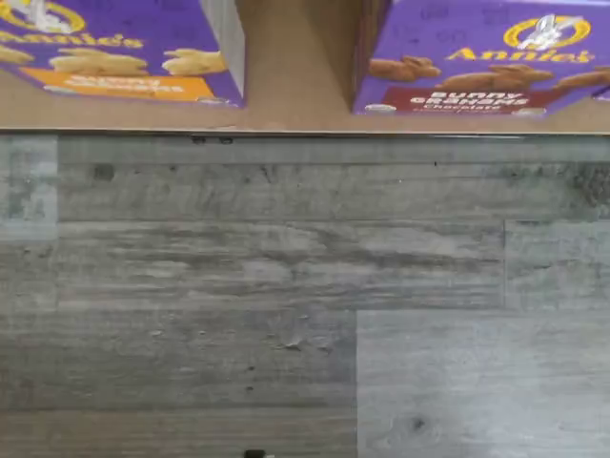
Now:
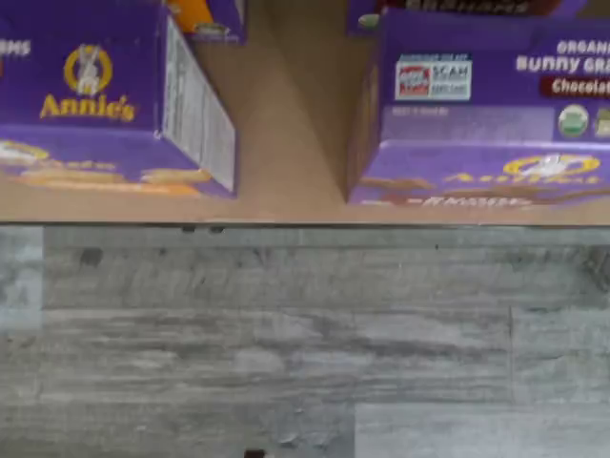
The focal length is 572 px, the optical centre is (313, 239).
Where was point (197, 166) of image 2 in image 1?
[218, 47]
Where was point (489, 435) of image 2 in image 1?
[482, 339]
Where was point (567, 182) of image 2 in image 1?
[561, 61]
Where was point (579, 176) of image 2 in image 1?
[572, 49]
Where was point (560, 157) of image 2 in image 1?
[555, 20]
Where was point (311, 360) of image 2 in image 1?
[315, 270]
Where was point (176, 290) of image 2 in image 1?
[187, 204]
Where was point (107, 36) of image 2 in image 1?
out of view
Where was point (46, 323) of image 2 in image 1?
[62, 236]
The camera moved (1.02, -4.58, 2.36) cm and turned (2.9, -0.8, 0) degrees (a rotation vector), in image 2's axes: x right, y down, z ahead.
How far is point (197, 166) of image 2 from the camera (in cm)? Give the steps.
Match in image 1: (218, 47)
Lens distortion: small
Without the rotation = (218, 47) rotated by (-2.9, 0.8, 0) degrees = (228, 79)
Parallax in y = 79 − 166 = -87 px
Pixels from centre = 79 − 239 = -160 px
Depth = (focal length × move down − pixels from centre × move ahead) ÷ parallax = (572 × (-4.58) − (-160) × 2.36) ÷ (-87) = (-2619.76 − (-377.6)) ÷ (-87) = -2242.16 ÷ (-87) = 25.8 cm
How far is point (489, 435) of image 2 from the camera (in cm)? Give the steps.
Match in image 1: (482, 339)
Lens distortion: small
Without the rotation = (482, 339) rotated by (-2.9, 0.8, 0) degrees = (493, 370)
Parallax in y = 370 − 435 = -65 px
Pixels from centre = 370 − 239 = 131 px
Depth = (focal length × move down − pixels from centre × move ahead) ÷ parallax = (572 × (-4.58) − 131 × 2.36) ÷ (-65) = (-2619.76 − 309.16) ÷ (-65) = -2928.92 ÷ (-65) = 45.1 cm
